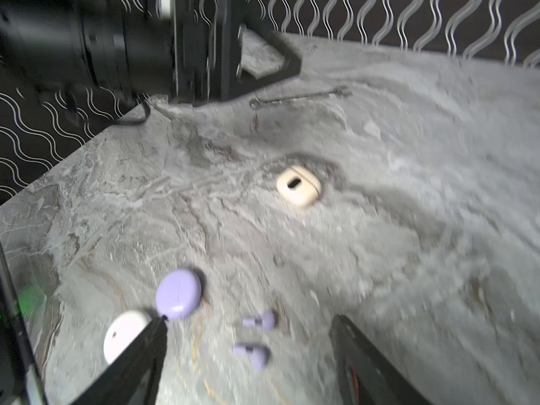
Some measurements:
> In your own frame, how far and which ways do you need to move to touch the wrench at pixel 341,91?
right by 6.6 in, up by 2.5 in, forward by 14.9 in
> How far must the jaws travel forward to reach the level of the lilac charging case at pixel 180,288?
4.6 in
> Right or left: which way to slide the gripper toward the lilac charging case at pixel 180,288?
left
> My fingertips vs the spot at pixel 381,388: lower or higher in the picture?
higher
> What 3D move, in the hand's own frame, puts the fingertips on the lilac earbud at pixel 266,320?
right by 0.7 in, down by 4.3 in, forward by 3.4 in
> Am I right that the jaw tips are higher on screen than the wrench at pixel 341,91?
no
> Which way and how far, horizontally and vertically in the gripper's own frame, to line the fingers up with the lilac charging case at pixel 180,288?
left by 2.8 in, down by 4.0 in
